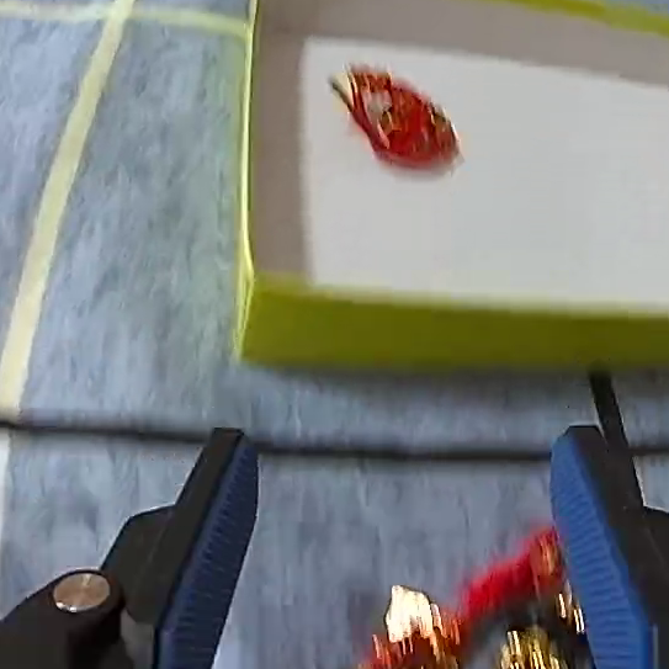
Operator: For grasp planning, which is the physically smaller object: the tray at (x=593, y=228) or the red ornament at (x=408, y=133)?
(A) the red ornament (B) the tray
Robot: (A) the red ornament
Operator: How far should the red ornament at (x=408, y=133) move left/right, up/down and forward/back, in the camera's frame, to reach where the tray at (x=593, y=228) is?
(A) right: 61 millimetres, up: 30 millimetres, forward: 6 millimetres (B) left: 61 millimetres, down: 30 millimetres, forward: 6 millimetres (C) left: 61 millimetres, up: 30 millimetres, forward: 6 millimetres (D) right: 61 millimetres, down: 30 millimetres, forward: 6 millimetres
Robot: (D) right: 61 millimetres, down: 30 millimetres, forward: 6 millimetres
